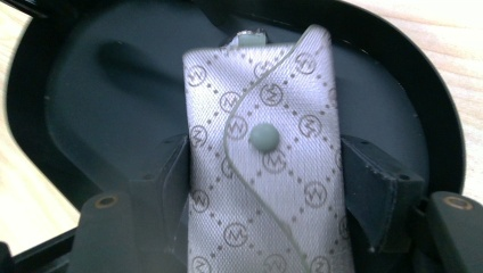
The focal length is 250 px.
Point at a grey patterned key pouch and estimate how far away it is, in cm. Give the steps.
Position in the image: (267, 224)
Edges: (191, 152), (339, 148)
Span in pixels = √((339 − 191)² + (152 − 148)²) = 148 px
Physical span ≈ 5.3 cm
Distance from the camera = focal length × physical span ÷ span in pixels = 250 × 5.3 ÷ 148 = 9.0 cm
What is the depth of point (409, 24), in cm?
12.2
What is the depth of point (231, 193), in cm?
8.7
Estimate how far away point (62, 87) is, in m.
0.212
